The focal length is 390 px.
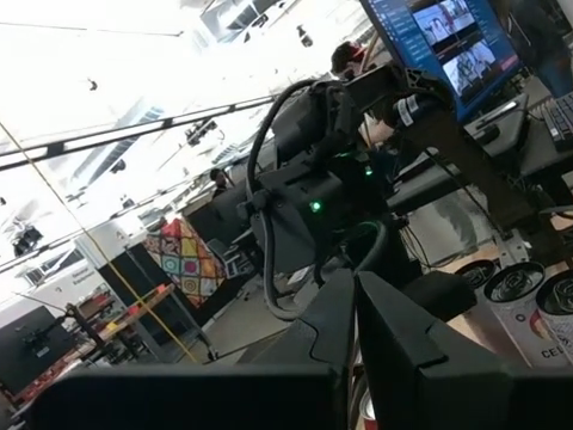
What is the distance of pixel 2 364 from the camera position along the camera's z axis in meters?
2.64

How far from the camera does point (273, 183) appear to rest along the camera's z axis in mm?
293

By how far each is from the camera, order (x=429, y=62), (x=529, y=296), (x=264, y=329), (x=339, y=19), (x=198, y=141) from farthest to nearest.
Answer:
(x=198, y=141) > (x=339, y=19) > (x=264, y=329) > (x=429, y=62) > (x=529, y=296)

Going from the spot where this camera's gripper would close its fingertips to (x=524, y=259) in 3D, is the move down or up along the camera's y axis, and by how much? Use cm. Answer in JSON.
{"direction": "down", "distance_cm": 6.0}

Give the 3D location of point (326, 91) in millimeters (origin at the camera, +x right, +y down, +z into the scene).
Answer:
(34, -103, 321)

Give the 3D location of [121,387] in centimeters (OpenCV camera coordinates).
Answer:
(-1.5, 1.6, 3.6)

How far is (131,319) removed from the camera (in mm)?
3936

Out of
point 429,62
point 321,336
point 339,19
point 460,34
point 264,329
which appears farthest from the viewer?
point 339,19

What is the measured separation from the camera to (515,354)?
0.35 meters

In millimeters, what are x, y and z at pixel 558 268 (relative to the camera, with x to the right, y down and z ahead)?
(457, 89, 608)

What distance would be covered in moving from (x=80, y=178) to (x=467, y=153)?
17.012 ft

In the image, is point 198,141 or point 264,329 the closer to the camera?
point 264,329

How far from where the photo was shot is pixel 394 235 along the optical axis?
1.109 ft

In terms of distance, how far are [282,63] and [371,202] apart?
509.4cm

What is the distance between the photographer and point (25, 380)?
2708 mm

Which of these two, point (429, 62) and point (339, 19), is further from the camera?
point (339, 19)

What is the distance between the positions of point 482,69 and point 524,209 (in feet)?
2.44

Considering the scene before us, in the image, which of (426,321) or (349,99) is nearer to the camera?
(426,321)

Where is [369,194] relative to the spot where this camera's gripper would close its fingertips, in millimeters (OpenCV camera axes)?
(53, -38, 225)

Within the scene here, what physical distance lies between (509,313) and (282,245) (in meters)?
0.20

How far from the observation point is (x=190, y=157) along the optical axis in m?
5.48

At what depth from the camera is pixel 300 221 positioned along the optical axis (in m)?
0.28

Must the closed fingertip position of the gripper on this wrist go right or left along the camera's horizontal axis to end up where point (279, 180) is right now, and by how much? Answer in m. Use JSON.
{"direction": "left", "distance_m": 0.024}

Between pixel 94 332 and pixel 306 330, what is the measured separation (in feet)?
11.61

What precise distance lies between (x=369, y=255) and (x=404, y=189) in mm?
956

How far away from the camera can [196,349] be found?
15.353 ft

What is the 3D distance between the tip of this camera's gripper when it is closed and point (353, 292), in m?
0.02
